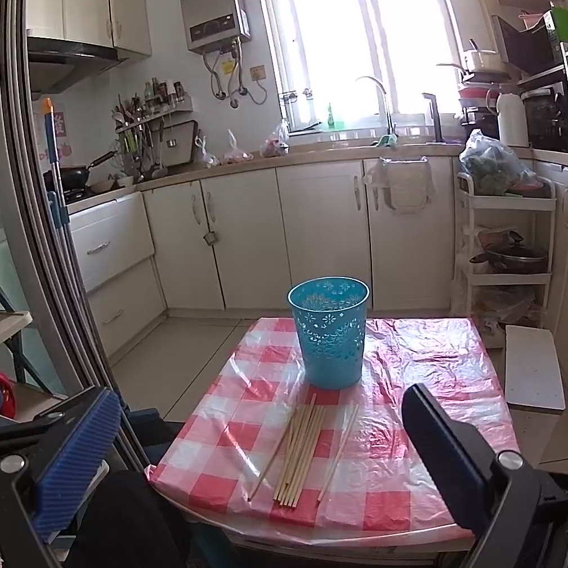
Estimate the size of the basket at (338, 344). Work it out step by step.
Real size ≈ 19.7 cm
Opposite edges: (328, 277), (328, 389)
Size in the image = 389 - 277 = 112 px
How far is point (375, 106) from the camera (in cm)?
166.5
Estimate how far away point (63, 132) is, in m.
1.71
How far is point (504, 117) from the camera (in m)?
1.04
